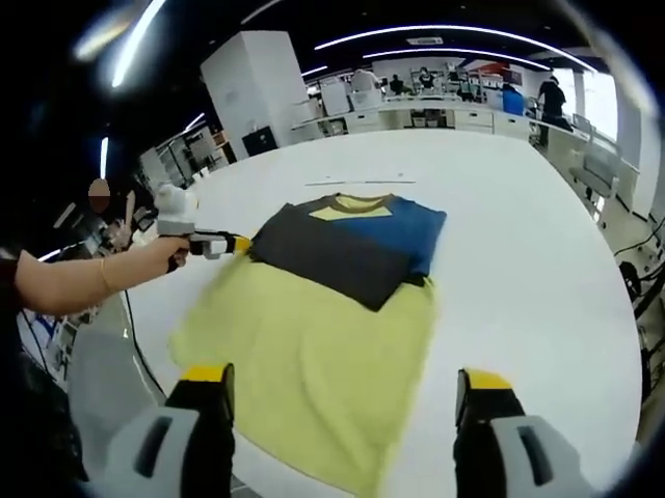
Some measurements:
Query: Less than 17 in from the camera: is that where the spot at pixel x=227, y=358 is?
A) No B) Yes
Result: B)
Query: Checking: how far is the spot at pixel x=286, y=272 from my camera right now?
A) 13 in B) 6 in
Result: A)
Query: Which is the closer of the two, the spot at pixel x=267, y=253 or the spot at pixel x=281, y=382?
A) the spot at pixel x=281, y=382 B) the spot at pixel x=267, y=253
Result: A)
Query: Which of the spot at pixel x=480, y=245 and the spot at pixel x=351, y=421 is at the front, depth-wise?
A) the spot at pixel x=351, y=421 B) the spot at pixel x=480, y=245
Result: A)
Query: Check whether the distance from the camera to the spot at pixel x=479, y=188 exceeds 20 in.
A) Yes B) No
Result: B)
